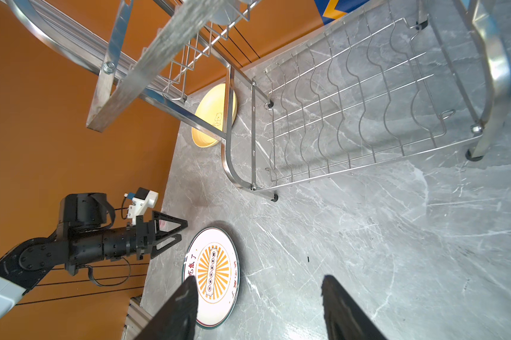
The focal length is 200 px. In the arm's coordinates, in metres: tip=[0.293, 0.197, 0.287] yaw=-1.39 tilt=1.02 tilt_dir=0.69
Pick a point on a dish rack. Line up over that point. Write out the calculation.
Dish rack: pixel (358, 113)
Spot straight below the gripper: (370, 263)
Error right in the picture ≈ 0.023 m (as if seen from straight overhead; perspective puts the point's pixel left of the landing spot)
Error up in the picture ≈ 0.238 m
Picture right, in the arm's axes = (cos(yaw), sin(yaw)) = (cos(-1.39), sin(-1.39)) = (0.180, -0.984)
Picture up, in the arm's axes = (-sin(yaw), cos(yaw)) = (0.984, 0.180)
Move = error right × picture right + error up × picture up = 0.023 × (0.180, -0.984) + 0.238 × (0.984, 0.180) = (0.238, 0.020) m
Target = tip + move = (0.293, 0.197) + (0.238, 0.020) = (0.531, 0.217) m
Distance to move = √(0.238² + 0.020²) = 0.239 m
Already lined up (within 0.02 m)? 0.239 ≥ 0.02, so no
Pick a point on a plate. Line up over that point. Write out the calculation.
Plate: pixel (211, 257)
Spot straight below the gripper: (370, 263)
Error right in the picture ≈ -0.356 m
Error up in the picture ≈ 0.005 m
Picture right, in the arm's axes = (cos(yaw), sin(yaw)) = (cos(-1.39), sin(-1.39)) = (0.180, -0.984)
Picture up, in the arm's axes = (-sin(yaw), cos(yaw)) = (0.984, 0.180)
Move = error right × picture right + error up × picture up = -0.356 × (0.180, -0.984) + 0.005 × (0.984, 0.180) = (-0.059, 0.351) m
Target = tip + move = (0.293, 0.197) + (-0.059, 0.351) = (0.234, 0.548) m
Distance to move = √((-0.059)² + 0.351²) = 0.356 m
Already lined up (within 0.02 m)? 0.356 ≥ 0.02, so no
